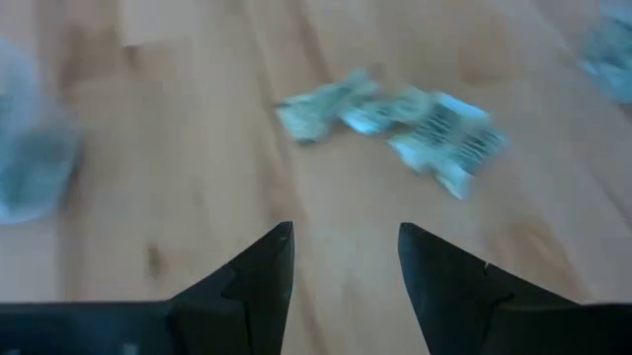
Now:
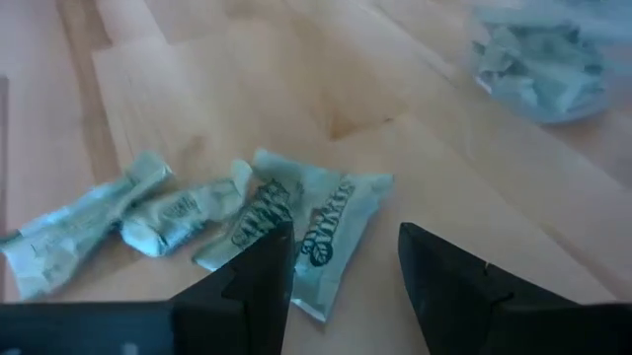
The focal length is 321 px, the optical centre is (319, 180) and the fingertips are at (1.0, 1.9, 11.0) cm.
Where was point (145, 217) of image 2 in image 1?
[363, 110]
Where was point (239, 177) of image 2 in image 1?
[421, 100]
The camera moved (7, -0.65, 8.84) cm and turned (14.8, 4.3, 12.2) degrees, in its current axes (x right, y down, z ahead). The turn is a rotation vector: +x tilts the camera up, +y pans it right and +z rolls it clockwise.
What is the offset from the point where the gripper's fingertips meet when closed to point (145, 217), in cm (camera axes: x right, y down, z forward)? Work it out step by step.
Match in image 1: (363, 110)
Lens distortion: small
Corrected for the turn = (363, 110) rotated by (-14.8, -4.3, -12.2) degrees = (331, 189)
Parallax in x = 331 - 145 = 186 px
Pixels from centre = 331 - 319 = 12 px
Depth = (focal length · move right - pixels from centre · move ahead) / parallax = (321 · 7 - 12 · 8.84) / 186 = (2247 - 106.08) / 186 = 2140.92 / 186 = 11.5 cm
Right of the camera = (x - centre x) · depth / focal length = (145 - 319) · 11.5 / 321 = -6.2 cm
Down from the camera = (y - centre y) · depth / focal length = (217 - 180) · 11.5 / 321 = 1.3 cm
From the fingertips = (right, down, depth) - fingertips = (-6.2, 1.3, 11.5) - (1.0, 1.9, 11.0) = (-7.2, -0.6, 0.5) cm
Between the fingers? no
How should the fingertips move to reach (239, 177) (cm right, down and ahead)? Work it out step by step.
Match in image 1: (421, 100)
Lens distortion: small
Corrected for the turn = (421, 100) rotated by (-14.8, -4.3, -12.2) degrees = (382, 169)
Parallax in x = 382 - 239 = 143 px
Pixels from centre = 382 - 319 = 63 px
Depth = (focal length · move right - pixels from centre · move ahead) / parallax = (321 · 7 - 63 · 8.84) / 143 = (2247 - 556.92) / 143 = 1690.08 / 143 = 11.8 cm
Right of the camera = (x - centre x) · depth / focal length = (239 - 319) · 11.8 / 321 = -2.9 cm
Down from the camera = (y - centre y) · depth / focal length = (177 - 180) · 11.8 / 321 = -0.1 cm
From the fingertips = (right, down, depth) - fingertips = (-2.9, -0.1, 11.8) - (1.0, 1.9, 11.0) = (-3.9, -2.0, 0.8) cm
Between the fingers? maybe
